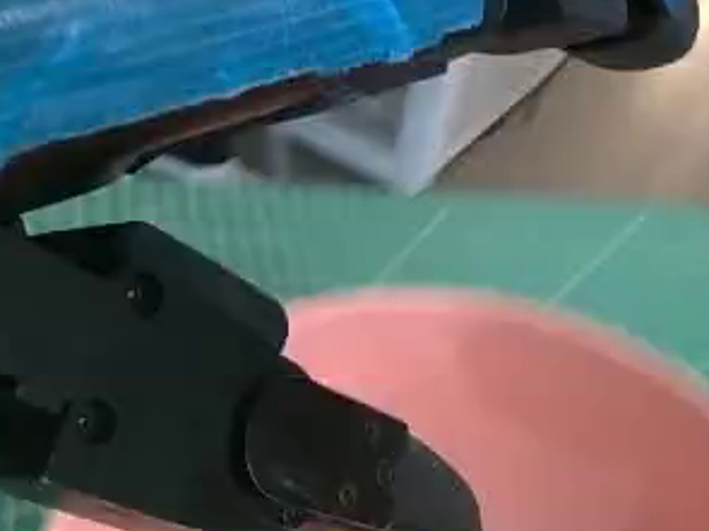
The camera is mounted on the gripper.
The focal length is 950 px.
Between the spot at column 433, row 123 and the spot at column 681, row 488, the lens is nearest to the spot at column 681, row 488.
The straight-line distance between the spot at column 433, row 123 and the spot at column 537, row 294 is ninety-three centimetres.
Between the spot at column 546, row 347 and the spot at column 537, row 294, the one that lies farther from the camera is the spot at column 537, row 294.
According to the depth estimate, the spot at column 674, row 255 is fifty-two centimetres from the camera.
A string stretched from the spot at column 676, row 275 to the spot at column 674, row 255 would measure two centimetres.
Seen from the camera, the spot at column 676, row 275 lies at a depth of fifty centimetres.
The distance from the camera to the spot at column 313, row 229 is forty-six centimetres.
